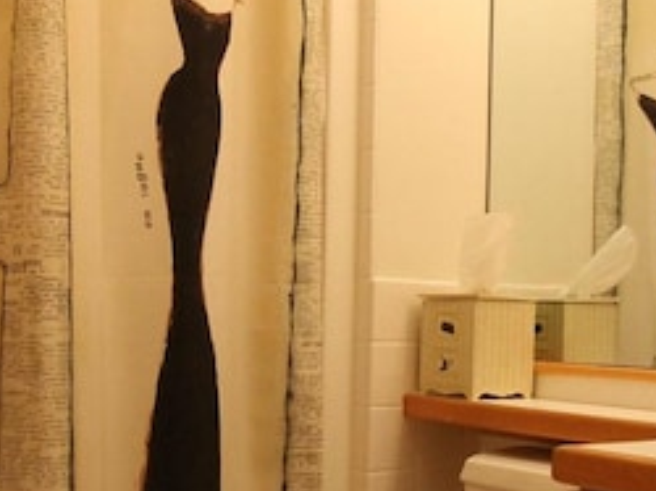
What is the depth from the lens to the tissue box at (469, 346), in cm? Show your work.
Edges: (416, 346), (535, 346)
True size across the line of sight: about 19.5 cm
Size in the image = 535 - 416 = 119 px
Focal length: about 1120 px
Depth = focal length * true size / size in the image = 1120 * 19.5 / 119 = 183.5 cm
